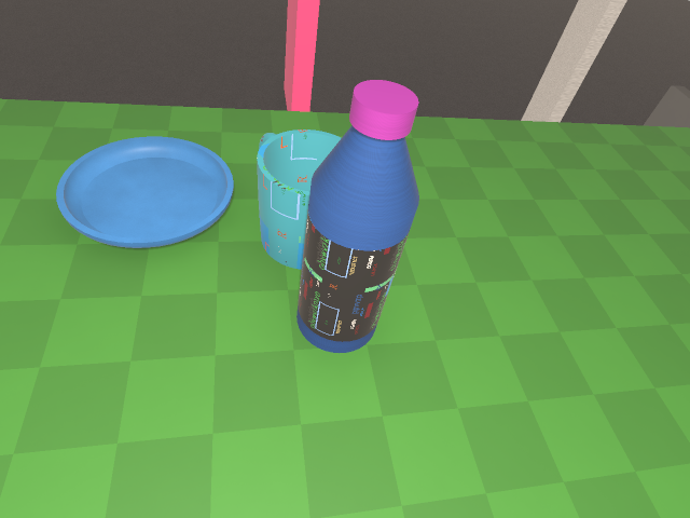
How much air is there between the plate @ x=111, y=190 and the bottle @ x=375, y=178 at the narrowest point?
~0.10 m.
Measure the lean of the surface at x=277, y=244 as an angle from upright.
~3 degrees.
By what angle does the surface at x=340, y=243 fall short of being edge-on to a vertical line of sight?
~1 degree.
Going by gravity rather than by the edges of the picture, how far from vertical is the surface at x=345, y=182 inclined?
~25 degrees.
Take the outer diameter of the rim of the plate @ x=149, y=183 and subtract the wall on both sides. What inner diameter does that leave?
~0.13 m.
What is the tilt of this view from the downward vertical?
~43 degrees.
